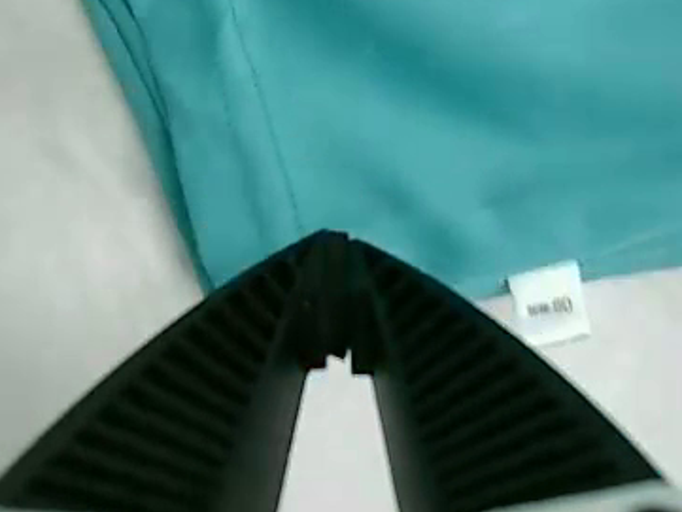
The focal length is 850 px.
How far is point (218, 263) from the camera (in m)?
0.179
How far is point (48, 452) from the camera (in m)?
0.086
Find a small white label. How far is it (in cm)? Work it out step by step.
Pixel: (546, 307)
Edge pixels: (515, 314), (583, 297)
Apparent size = √((583 - 515)² + (314 - 297)²) = 70 px
Real size ≈ 1.5 cm
Depth = focal length · real size / apparent size = 850 · 1.5 / 70 = 18.2 cm
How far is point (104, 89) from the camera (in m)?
0.176
